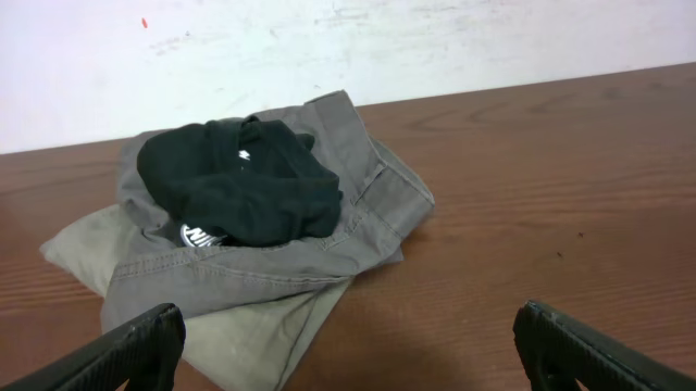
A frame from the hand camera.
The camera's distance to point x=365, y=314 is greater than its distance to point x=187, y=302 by 42 millimetres.
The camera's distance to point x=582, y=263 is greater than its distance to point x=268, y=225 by 50 millimetres.
